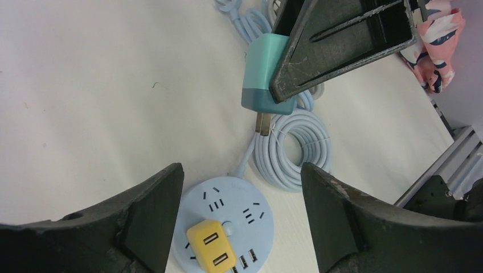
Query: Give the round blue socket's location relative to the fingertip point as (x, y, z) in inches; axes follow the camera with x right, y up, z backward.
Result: [-0.7, -1.9, -4.3]
